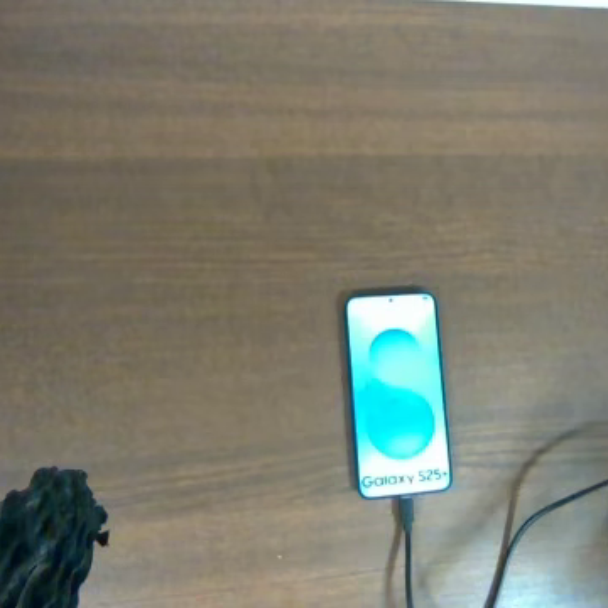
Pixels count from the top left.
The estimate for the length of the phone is sixteen centimetres.
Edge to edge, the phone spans seven centimetres.
